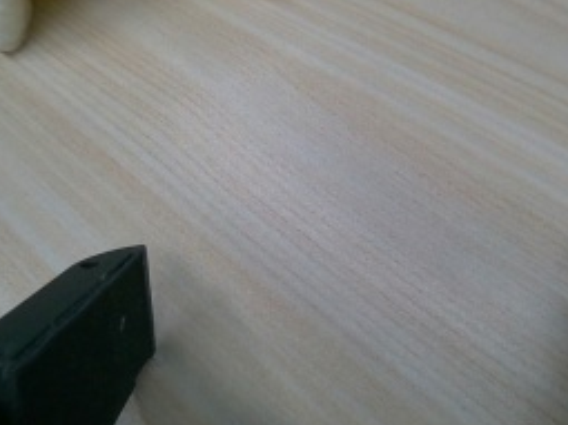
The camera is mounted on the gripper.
Question: what is distance of the spot at (406, 290) to the camera
A. 65 mm
B. 101 mm
Answer: B

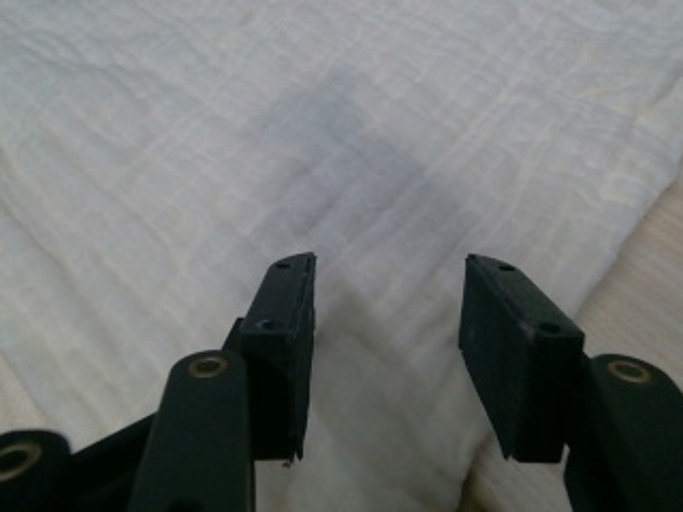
Question: what is distance of the spot at (626, 365) to the camera
A. 203 mm
B. 140 mm
C. 96 mm
D. 66 mm
Answer: D

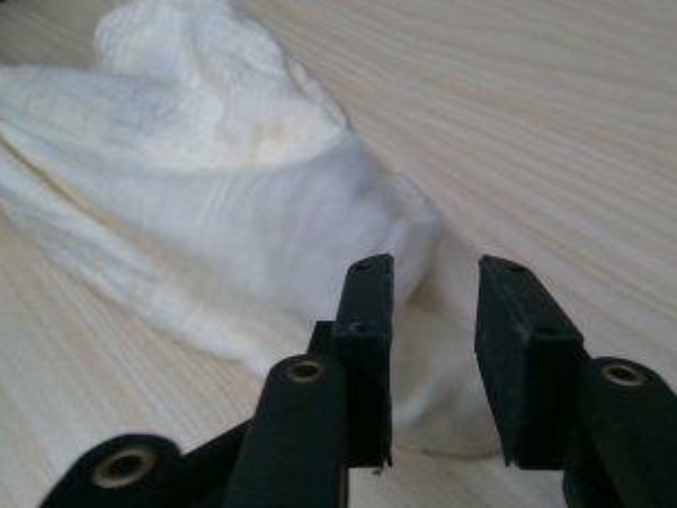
Question: what is distance of the spot at (508, 391) to the camera
A. 32 mm
B. 49 mm
C. 77 mm
Answer: C

